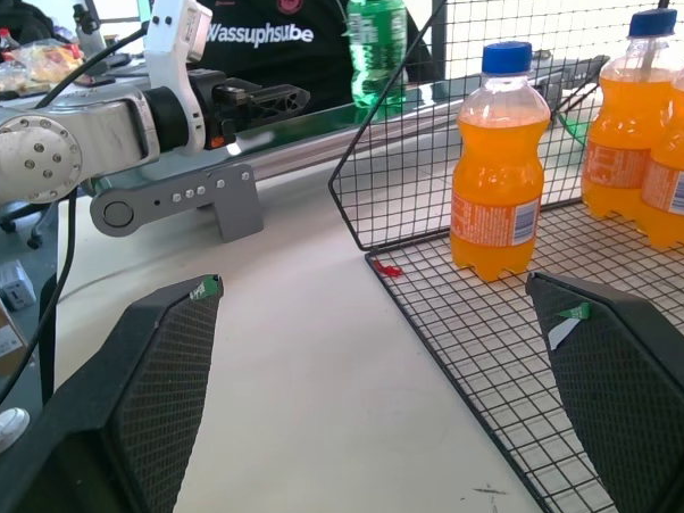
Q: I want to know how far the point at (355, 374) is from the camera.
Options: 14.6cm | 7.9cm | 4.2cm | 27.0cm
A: 27.0cm
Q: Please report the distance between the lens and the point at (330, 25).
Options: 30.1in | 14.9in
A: 30.1in
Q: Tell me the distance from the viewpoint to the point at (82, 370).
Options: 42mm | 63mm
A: 63mm
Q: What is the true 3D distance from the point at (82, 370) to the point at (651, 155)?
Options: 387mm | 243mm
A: 387mm
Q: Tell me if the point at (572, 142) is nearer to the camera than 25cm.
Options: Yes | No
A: No
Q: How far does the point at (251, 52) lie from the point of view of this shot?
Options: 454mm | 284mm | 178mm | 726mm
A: 726mm
